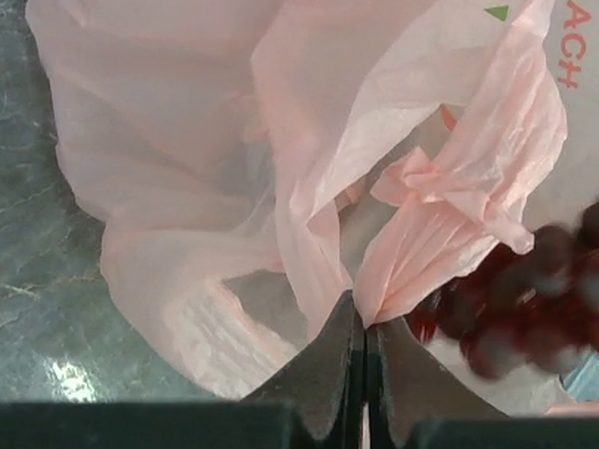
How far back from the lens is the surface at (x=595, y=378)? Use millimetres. It's roughly 816 mm from the lens.
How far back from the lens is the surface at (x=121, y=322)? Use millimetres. It's roughly 350 mm from the lens.
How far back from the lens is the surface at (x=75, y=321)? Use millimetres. It's roughly 333 mm from the lens.
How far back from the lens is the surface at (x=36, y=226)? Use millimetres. It's roughly 322 mm from the lens.
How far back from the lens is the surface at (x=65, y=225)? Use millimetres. It's roughly 331 mm from the lens.
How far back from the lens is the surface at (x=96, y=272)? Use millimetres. It's roughly 341 mm from the lens.
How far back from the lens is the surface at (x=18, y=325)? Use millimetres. Maybe 314 mm.
